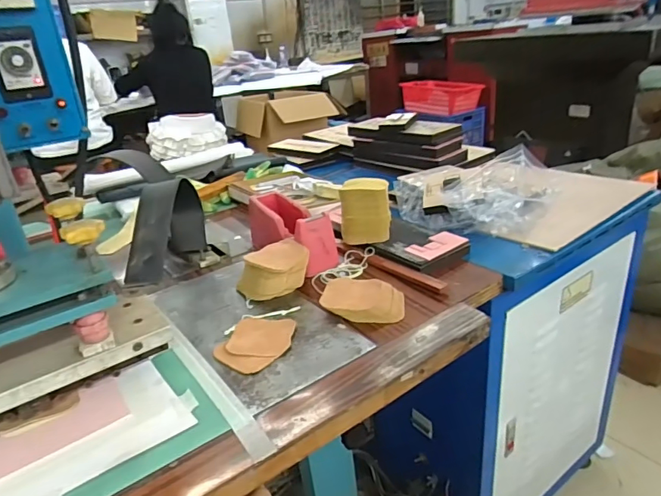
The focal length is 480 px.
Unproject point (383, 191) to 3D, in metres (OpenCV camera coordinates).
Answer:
(0.086, -0.092, 0.778)

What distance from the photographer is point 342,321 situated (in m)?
0.640

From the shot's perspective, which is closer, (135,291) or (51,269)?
(51,269)

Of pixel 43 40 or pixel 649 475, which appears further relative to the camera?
pixel 649 475

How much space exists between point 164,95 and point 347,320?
2.138m

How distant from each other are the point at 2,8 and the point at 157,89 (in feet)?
6.432

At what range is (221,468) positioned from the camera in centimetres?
44.4

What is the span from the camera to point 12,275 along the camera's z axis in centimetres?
47.7

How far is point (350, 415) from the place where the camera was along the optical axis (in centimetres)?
50.0

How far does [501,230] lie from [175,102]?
206.4cm

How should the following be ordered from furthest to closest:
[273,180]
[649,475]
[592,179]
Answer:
[649,475]
[273,180]
[592,179]

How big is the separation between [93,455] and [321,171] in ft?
3.357

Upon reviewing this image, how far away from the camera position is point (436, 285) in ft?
2.238

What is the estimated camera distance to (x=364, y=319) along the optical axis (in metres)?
0.627

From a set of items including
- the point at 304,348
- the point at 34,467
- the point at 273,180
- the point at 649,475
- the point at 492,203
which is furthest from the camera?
the point at 649,475

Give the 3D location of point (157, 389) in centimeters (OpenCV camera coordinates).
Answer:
(-19.8, 16.2, 54.6)

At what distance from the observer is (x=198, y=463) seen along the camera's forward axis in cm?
44.9

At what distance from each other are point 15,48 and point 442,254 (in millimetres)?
633

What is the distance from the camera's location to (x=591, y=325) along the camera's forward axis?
990mm

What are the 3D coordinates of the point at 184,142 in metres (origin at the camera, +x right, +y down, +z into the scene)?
(-0.728, -0.526, 2.388)

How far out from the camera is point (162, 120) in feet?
7.669

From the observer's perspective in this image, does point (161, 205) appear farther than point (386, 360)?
Yes

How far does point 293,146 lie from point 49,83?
0.793m
